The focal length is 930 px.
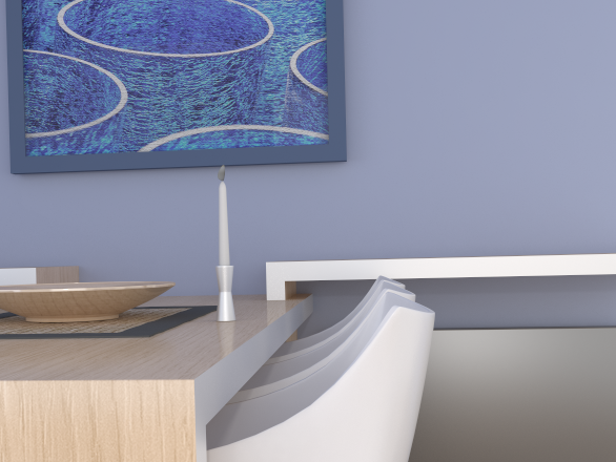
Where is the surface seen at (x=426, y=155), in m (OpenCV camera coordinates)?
(0.42, -0.27, 3.40)

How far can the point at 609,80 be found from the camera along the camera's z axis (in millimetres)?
3369

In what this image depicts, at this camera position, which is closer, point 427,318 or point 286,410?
point 427,318

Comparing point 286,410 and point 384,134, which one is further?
point 384,134

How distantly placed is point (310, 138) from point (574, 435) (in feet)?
4.53

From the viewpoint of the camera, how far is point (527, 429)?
3.28 m

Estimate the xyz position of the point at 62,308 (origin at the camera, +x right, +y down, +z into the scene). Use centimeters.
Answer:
(-54, 17, 200)

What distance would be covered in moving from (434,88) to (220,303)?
5.40 ft

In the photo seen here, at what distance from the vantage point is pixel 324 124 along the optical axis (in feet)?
11.0

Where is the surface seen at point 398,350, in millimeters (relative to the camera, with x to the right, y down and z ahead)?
(121, 160, 1255)

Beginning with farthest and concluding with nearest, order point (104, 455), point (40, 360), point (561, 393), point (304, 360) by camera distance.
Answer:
point (561, 393) → point (304, 360) → point (40, 360) → point (104, 455)

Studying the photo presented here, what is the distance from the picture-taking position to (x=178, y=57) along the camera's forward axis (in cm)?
340

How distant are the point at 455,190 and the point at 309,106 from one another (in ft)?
1.98

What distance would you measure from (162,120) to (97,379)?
94.2 inches

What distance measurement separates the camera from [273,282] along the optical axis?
2966 millimetres

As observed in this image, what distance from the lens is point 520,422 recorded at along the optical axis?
129 inches

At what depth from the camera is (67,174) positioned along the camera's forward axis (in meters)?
3.49

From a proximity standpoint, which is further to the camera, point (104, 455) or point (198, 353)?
point (198, 353)

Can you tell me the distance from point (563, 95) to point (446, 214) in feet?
1.91

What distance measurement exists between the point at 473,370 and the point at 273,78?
4.11 feet

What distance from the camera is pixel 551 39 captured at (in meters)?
3.39

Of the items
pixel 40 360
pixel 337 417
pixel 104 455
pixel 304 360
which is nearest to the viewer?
pixel 104 455

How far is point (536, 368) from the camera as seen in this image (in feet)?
10.8
